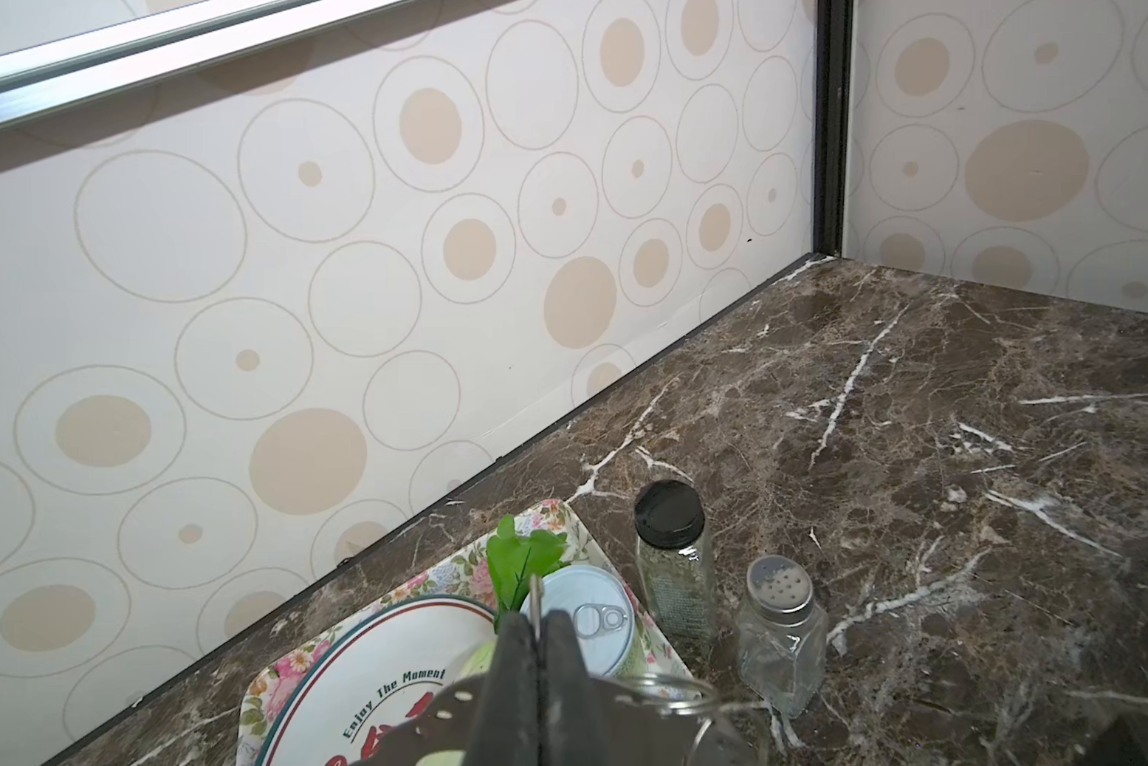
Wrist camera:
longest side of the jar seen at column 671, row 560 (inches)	4.3
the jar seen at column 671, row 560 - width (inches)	1.8
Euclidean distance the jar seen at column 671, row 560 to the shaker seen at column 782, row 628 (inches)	2.6
